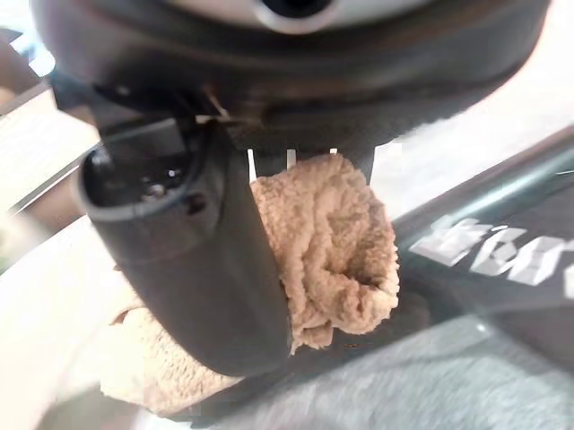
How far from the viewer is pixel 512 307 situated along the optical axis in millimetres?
107

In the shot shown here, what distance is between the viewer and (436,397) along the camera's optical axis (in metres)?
0.100

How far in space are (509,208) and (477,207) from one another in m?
0.013

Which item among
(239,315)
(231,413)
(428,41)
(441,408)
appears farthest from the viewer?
(231,413)

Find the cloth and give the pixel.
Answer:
[335, 242]

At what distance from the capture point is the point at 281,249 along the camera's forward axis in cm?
8.3

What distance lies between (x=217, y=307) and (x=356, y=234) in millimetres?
50

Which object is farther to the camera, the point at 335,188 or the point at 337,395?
the point at 337,395

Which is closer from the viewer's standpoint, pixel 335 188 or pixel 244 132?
pixel 244 132

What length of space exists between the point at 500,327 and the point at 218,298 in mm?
108

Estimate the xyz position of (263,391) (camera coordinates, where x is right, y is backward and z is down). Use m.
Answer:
(-0.013, -0.136, 0.083)

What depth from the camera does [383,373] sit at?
4.50 inches

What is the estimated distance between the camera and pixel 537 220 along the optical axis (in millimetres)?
127

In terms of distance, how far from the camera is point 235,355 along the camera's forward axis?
7.9 centimetres

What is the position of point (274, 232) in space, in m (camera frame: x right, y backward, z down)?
(-0.004, -0.084, 0.003)

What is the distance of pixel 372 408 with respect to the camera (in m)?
0.107

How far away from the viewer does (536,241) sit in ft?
0.392
